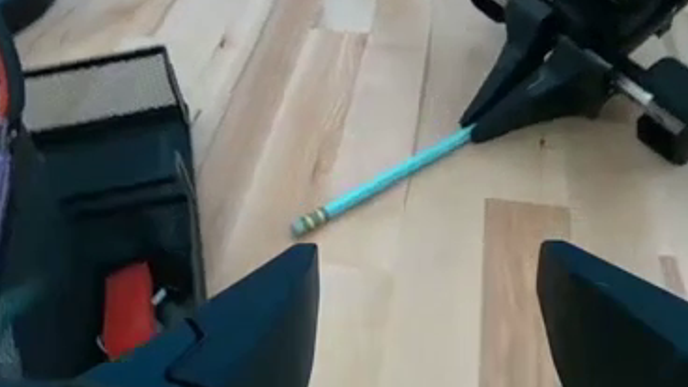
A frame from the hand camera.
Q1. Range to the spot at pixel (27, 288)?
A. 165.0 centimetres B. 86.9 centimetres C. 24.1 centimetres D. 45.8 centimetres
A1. C

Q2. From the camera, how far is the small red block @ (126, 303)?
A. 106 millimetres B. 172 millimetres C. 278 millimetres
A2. C

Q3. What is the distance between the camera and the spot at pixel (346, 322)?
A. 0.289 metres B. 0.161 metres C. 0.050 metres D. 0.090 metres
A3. A

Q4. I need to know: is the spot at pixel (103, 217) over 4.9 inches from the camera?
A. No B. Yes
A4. B

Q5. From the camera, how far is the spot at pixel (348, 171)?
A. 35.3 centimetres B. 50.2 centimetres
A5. A

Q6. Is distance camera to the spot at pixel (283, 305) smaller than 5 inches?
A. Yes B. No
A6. A

